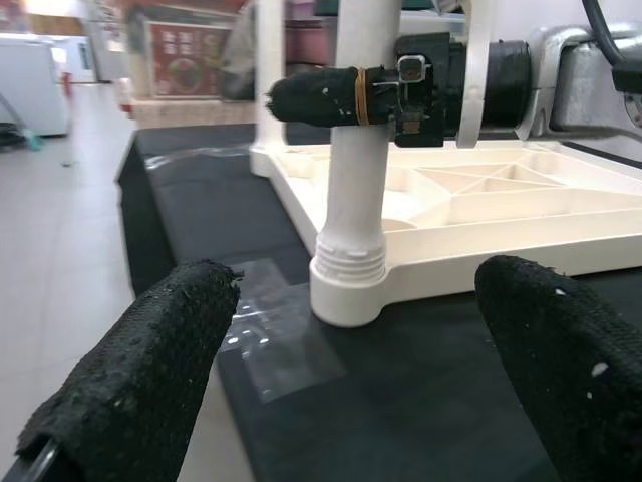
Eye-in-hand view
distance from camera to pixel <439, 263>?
30.7 centimetres.
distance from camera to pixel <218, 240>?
40.5 centimetres.
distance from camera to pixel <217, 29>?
113.3 centimetres.
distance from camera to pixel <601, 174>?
53.4 centimetres.
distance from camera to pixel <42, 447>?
5.2 centimetres.
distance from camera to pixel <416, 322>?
30.3 centimetres.
